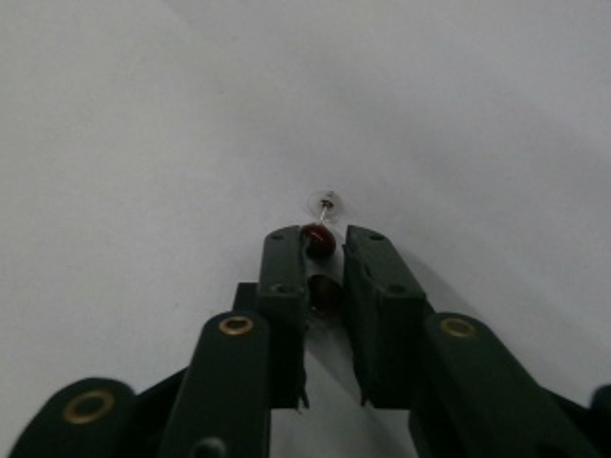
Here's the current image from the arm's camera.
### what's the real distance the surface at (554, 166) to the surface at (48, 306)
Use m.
around 0.146 m

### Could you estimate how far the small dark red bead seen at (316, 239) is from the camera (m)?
around 0.093 m

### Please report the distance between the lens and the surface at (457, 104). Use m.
around 0.125 m

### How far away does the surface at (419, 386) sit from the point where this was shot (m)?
around 0.072 m

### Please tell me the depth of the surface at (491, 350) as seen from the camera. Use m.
around 0.062 m

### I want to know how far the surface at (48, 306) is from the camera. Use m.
around 0.112 m

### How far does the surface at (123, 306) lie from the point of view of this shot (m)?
around 0.111 m

